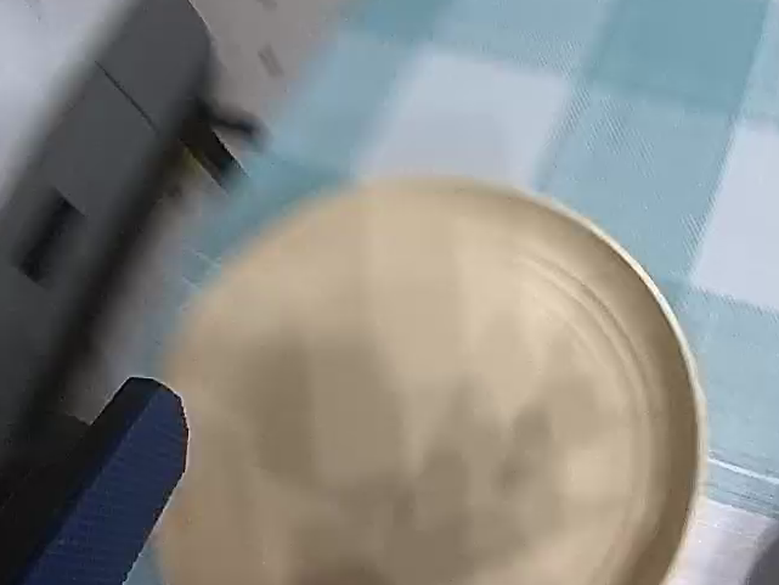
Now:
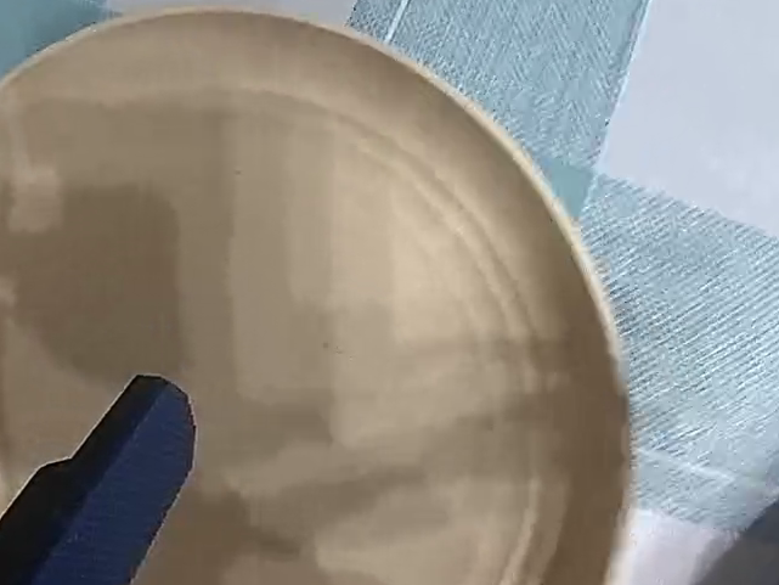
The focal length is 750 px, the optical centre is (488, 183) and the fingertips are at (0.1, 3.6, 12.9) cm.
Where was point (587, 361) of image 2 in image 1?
[677, 395]
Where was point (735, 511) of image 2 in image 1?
out of view
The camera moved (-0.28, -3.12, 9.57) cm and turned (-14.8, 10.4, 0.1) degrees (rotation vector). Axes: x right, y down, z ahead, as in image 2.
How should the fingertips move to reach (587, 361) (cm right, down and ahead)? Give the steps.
Match in image 1: (677, 395)
Lens distortion: small
With the camera's turn undone = (677, 395) rotated by (14.8, -10.4, -0.1) degrees = (532, 192)
Shift in y = 192 - 361 = -169 px
Pixels from centre = 192 - 183 = 9 px
Depth = (focal length · move down - pixels from centre · move ahead) / shift = (750 · (-3.12) - 9 · 9.57) / (-169) = (-2340 - 86.13) / (-169) = -2426.13 / (-169) = 14.4 cm
Right of the camera = (x - centre x) · depth / focal length = (587 - 488) · 14.4 / 750 = 1.9 cm
Down from the camera = (y - centre y) · depth / focal length = (361 - 183) · 14.4 / 750 = 3.4 cm
Offset = (right, down, depth) - fingertips = (1.9, 3.4, 14.4) - (0.1, 3.6, 12.9) = (1.8, -0.2, 1.5) cm
Between the fingers? maybe
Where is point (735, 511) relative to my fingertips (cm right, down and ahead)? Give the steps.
Match in image 1: out of view, so can't triangulate
Estimated depth ≈ 15.9 cm
Right of the camera ≈ 5.9 cm
Down from the camera ≈ 7.8 cm
Offset = (right, down, depth) - fingertips = (5.9, 7.8, 15.9) - (0.1, 3.6, 12.9) = (5.8, 4.2, 3.0) cm
Between the fingers? no
